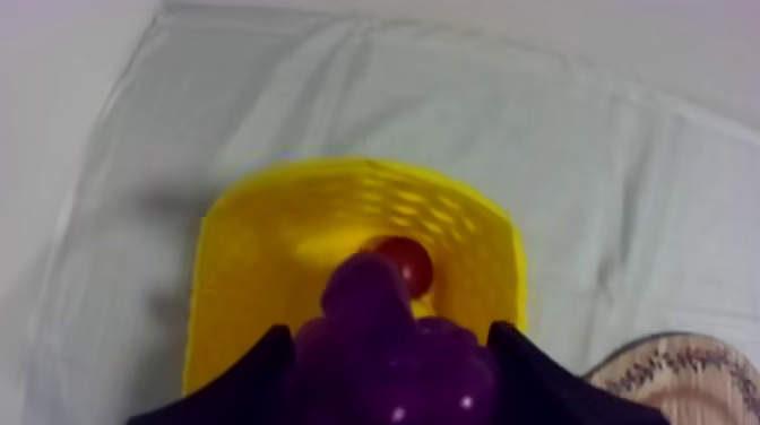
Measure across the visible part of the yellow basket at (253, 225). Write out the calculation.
Physical size ≈ 19.5 cm
Edges: (193, 285), (518, 230)
Size in pixels = sqrt((518 - 193)^2 + (285 - 230)^2) = 330 px
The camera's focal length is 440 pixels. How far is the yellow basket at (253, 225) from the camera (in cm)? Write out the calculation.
Depth = focal length * physical size / size in pixels = 440 * 19.5 / 330 = 26.0 cm
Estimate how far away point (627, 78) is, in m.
0.416
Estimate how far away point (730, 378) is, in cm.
32.1
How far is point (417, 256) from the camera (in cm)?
32.2
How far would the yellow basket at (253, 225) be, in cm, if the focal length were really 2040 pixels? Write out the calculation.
Depth = focal length * physical size / size in pixels = 2040 * 19.5 / 330 = 120.5 cm
